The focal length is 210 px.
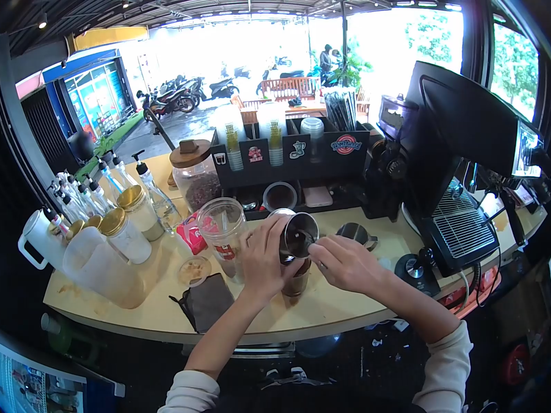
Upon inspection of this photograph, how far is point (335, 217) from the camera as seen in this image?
60.5 cm

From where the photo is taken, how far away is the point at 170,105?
5289 millimetres

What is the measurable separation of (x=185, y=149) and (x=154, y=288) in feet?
1.29

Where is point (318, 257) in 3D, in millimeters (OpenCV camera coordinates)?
(54, 64, 257)

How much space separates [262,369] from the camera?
105.3 cm

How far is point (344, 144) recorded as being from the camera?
0.51 meters

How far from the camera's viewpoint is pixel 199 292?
0.46 metres

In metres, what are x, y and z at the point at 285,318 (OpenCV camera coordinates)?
(0.024, 0.244, 0.416)

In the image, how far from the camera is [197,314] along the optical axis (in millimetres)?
419

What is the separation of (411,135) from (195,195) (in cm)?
64.1

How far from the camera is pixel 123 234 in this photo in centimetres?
44.0

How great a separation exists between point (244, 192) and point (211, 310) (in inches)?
14.47

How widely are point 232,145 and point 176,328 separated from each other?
1.550 ft

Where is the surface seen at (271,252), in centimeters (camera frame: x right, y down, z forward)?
(-0.5, 6.6, 30.1)

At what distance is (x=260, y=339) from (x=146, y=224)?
2.147ft

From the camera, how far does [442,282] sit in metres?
0.41

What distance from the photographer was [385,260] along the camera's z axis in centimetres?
48.7

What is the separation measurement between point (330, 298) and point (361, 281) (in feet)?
0.79
